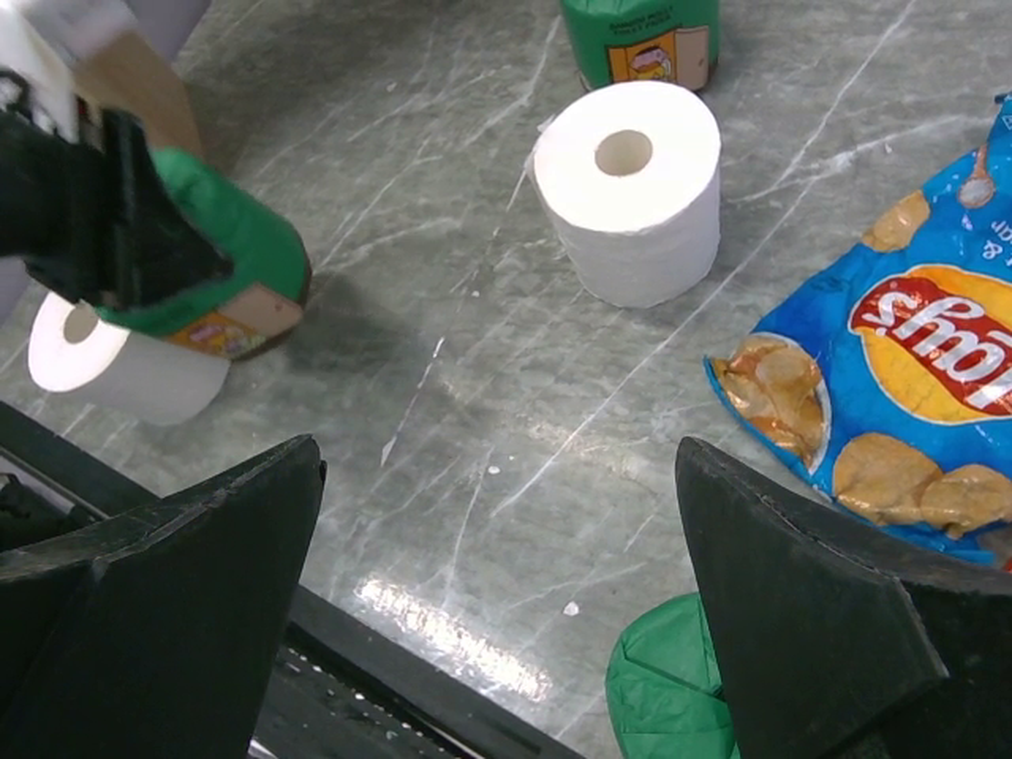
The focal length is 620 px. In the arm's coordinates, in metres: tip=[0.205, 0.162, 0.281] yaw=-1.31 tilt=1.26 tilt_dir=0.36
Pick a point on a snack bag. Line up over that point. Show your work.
Snack bag: at (873, 378)
Where the gripper would land: (648, 554)
Offset right in the image: about 0.141 m
Offset up in the image: about 0.093 m
Image right, in the arm's axes = (cos(yaw), sin(yaw)) = (cos(-1.31), sin(-1.31)) = (0.258, -0.966)
Image up, in the arm's axes = (-sin(yaw), cos(yaw)) = (0.966, 0.258)
Move = offset right * image right + offset up * image up = 0.141 * (0.258, -0.966) + 0.093 * (0.966, 0.258) = (0.126, -0.112) m
New position = tip + move = (0.205, 0.162) + (0.126, -0.112) = (0.331, 0.050) m
Distance to move = sqrt(0.126^2 + (-0.112)^2) = 0.169 m
Lined up before the move (within 0.02 m)? 0.169 >= 0.02, so no
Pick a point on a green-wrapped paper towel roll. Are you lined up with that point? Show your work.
Green-wrapped paper towel roll: at (233, 317)
Where the gripper would land: (648, 554)
Offset right in the image: about -0.250 m
Offset up in the image: about 0.150 m
Image right, in the arm's axes = (cos(yaw), sin(yaw)) = (cos(-1.31), sin(-1.31)) = (0.258, -0.966)
Image up, in the arm's axes = (-sin(yaw), cos(yaw)) = (0.966, 0.258)
Move = offset right * image right + offset up * image up = -0.250 * (0.258, -0.966) + 0.150 * (0.966, 0.258) = (0.080, 0.280) m
New position = tip + move = (0.205, 0.162) + (0.080, 0.280) = (0.285, 0.442) m
Distance to move = sqrt(0.080^2 + 0.280^2) = 0.291 m
Lined up (within 0.02 m)? 0.291 >= 0.02, so no
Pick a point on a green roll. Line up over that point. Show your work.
Green roll: at (626, 40)
Where the gripper would land: (648, 554)
Offset right in the image: about 0.022 m (as if seen from straight overhead; perspective puts the point's pixel left of the landing spot)
Offset up in the image: about 0.334 m
Image right, in the arm's axes = (cos(yaw), sin(yaw)) = (cos(-1.31), sin(-1.31)) = (0.258, -0.966)
Image up, in the arm's axes = (-sin(yaw), cos(yaw)) = (0.966, 0.258)
Move = offset right * image right + offset up * image up = 0.022 * (0.258, -0.966) + 0.334 * (0.966, 0.258) = (0.328, 0.065) m
New position = tip + move = (0.205, 0.162) + (0.328, 0.065) = (0.533, 0.227) m
Distance to move = sqrt(0.328^2 + 0.065^2) = 0.334 m
Lined up before the move (within 0.02 m)? 0.334 >= 0.02, so no
